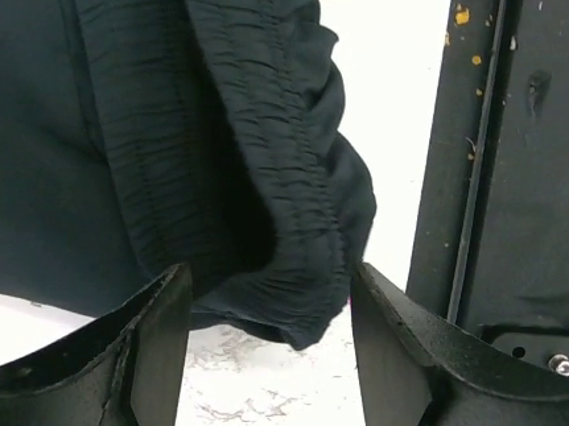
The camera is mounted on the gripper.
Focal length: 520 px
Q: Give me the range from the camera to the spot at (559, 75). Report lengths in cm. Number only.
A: 22.6
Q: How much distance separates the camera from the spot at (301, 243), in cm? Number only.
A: 15.2
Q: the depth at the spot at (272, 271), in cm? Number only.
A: 15.4
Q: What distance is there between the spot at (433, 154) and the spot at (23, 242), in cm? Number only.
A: 18.0
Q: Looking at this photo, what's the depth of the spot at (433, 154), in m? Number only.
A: 0.239
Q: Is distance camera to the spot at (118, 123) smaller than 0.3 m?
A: yes
